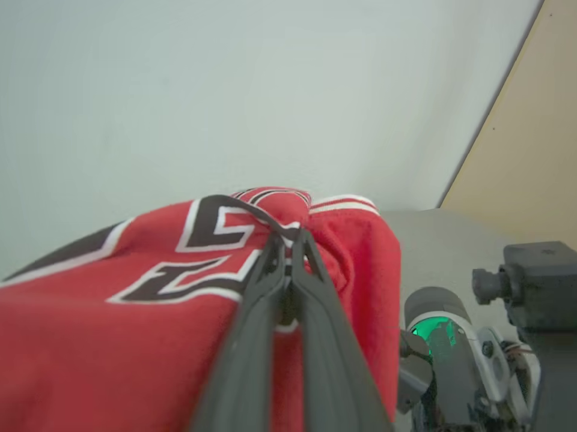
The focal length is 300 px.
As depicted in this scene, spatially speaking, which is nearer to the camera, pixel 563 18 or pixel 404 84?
pixel 404 84

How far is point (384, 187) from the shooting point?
1.09m

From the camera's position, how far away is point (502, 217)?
4.358 feet

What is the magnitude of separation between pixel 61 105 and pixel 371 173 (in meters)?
0.84

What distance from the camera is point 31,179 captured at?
1.347 ft

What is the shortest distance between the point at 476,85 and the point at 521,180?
47.3 centimetres

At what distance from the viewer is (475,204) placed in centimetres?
140.5

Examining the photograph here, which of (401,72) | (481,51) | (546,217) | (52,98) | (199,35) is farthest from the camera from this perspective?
(546,217)

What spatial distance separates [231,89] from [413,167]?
865 millimetres

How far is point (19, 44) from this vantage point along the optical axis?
0.33m

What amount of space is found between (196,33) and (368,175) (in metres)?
0.69

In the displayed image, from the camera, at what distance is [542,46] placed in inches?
45.13

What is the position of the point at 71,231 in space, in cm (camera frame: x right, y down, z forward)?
(-36.5, 2.6, 48.3)

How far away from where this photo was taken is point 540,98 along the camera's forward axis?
1182 millimetres

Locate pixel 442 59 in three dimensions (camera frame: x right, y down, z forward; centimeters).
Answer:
(48.5, -49.5, 89.7)

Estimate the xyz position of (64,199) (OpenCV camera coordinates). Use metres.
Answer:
(-0.355, -0.026, 0.452)

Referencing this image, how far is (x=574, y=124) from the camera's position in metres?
1.06

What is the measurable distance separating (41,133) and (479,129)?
1622 millimetres

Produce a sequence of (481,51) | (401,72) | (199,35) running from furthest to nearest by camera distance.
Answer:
(481,51) → (401,72) → (199,35)

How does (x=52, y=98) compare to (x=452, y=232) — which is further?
(x=452, y=232)

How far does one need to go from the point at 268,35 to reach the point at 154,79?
0.22 metres

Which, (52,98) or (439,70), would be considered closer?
(52,98)

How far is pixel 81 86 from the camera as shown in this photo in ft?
1.28
